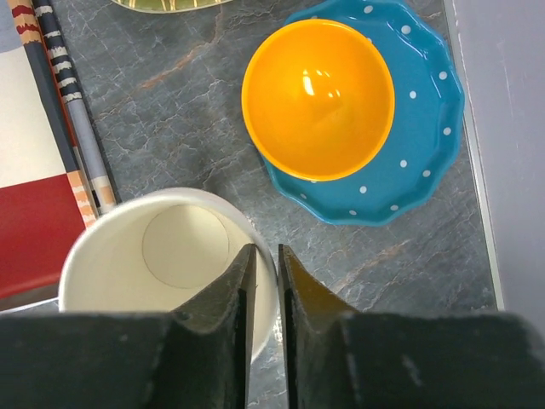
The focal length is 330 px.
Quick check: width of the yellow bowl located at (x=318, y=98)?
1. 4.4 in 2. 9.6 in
1
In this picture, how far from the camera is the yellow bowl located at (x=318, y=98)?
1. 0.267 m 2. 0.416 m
1
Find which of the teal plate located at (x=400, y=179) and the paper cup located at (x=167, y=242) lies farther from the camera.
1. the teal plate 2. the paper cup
1
